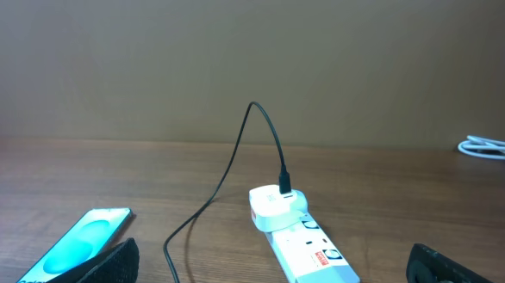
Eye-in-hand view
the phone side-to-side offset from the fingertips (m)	left: 0.246
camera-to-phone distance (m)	0.365
